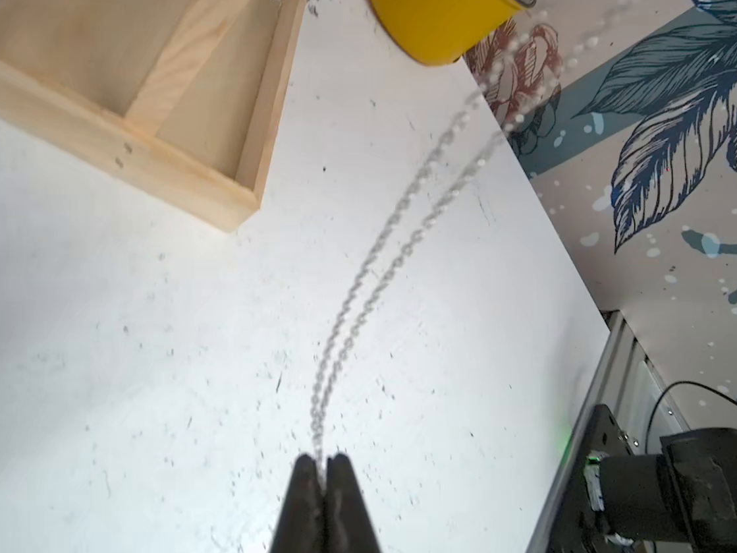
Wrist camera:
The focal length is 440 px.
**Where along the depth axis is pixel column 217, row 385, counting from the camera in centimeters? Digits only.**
23.8

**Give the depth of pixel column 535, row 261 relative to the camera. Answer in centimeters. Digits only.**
56.4

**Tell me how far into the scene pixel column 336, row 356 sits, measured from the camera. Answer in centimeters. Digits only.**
30.2

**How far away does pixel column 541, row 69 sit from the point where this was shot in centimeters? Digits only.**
63.8

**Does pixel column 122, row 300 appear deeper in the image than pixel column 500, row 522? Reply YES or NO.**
NO

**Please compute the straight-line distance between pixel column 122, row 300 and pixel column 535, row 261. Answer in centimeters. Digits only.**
47.8

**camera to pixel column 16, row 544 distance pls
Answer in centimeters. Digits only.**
16.5

